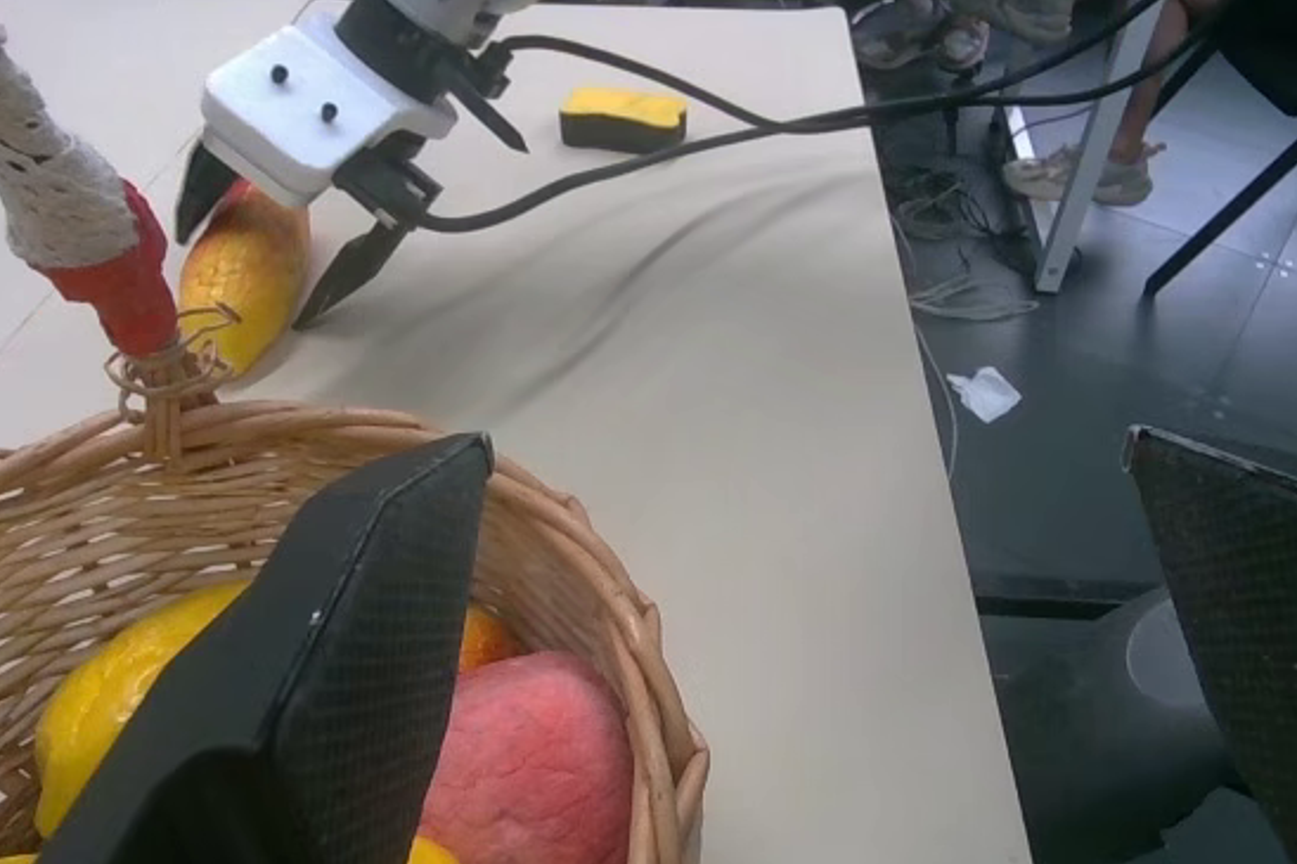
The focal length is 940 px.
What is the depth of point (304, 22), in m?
0.330
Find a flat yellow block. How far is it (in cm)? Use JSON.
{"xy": [623, 119], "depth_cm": 49.6}
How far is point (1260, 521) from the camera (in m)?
0.079
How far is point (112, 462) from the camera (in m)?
0.217
